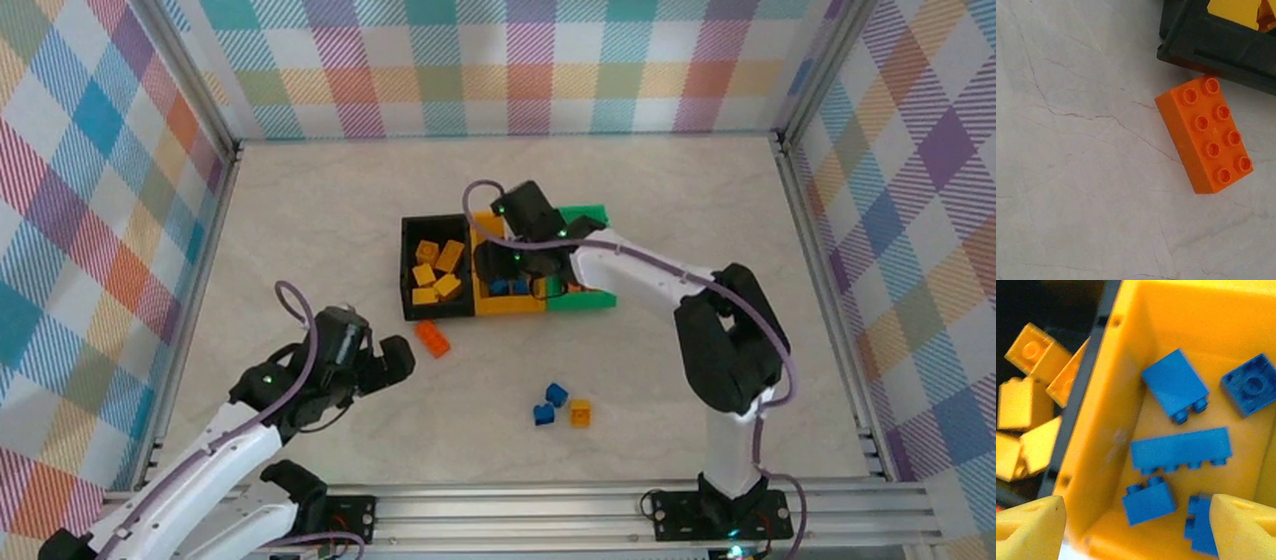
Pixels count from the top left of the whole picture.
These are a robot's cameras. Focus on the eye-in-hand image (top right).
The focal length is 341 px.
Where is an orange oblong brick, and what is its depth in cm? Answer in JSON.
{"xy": [1203, 135], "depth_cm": 19.0}
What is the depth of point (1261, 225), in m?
0.224
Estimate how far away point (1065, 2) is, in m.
0.186
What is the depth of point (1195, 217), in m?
0.208
